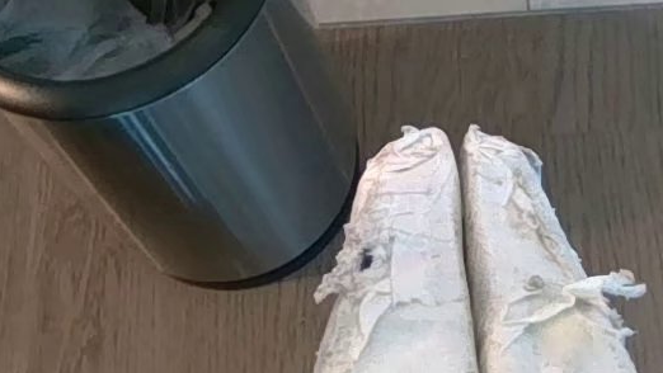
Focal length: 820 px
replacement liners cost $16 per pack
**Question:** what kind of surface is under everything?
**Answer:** a brown wood-look floor

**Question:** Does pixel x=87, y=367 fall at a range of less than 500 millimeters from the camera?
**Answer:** Nope

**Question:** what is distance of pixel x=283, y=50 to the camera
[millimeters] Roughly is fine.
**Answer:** 496 millimeters

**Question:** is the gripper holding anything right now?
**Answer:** no, its two white wrapped fingers don't seem to be holding anything.

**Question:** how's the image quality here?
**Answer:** it's a bit soft and low-res, but lit well enough to make things out.

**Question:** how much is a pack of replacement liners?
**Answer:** $16 per pack

